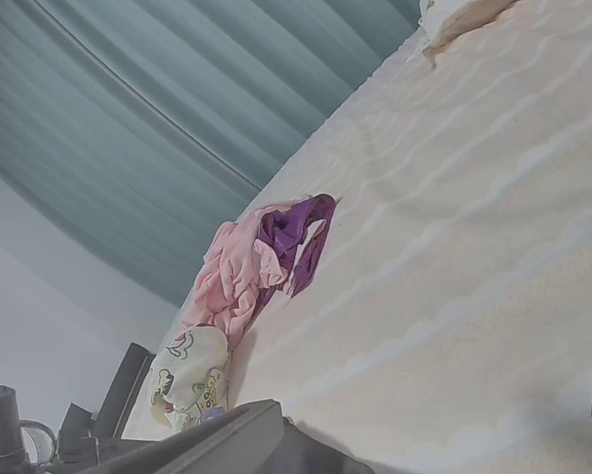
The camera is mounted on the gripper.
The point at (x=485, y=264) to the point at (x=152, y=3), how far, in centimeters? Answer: 192.7 centimeters
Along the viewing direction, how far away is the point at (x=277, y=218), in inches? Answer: 19.2 inches
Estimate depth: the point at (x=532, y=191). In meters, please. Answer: 0.166 meters
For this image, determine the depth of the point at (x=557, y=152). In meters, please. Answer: 0.162 meters
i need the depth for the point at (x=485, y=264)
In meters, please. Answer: 0.172 meters
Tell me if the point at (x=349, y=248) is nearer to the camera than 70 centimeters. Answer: yes
